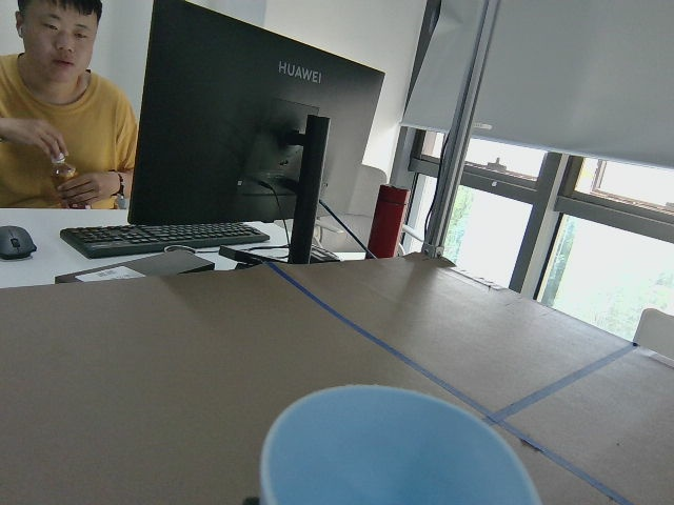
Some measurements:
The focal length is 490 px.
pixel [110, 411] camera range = 36.5 centimeters.
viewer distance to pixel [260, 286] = 66.6 centimeters.
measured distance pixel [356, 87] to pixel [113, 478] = 79.1 centimeters.
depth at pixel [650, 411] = 53.2 centimeters.
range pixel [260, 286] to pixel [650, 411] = 48.6 centimeters.
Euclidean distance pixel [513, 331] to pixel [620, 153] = 153.4 centimeters.
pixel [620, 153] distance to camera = 186.7 centimeters.
